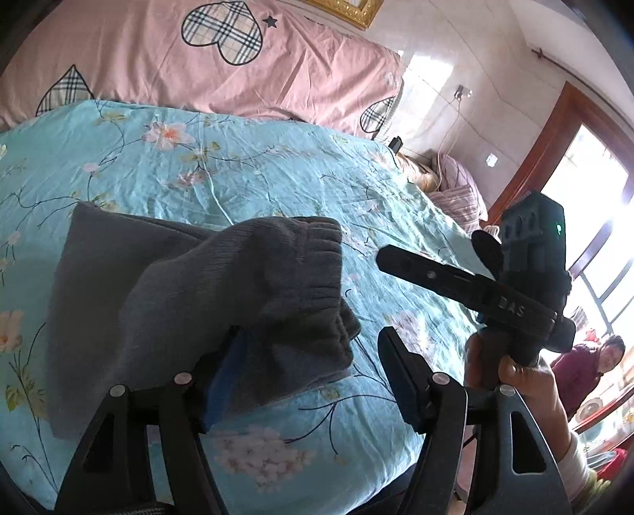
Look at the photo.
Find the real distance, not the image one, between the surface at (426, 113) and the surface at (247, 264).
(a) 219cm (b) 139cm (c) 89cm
b

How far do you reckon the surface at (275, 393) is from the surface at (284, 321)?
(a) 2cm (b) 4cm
b

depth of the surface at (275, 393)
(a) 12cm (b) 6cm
a

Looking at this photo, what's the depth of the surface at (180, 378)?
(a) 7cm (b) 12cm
a

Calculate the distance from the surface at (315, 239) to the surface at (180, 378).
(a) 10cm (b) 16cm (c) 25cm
a

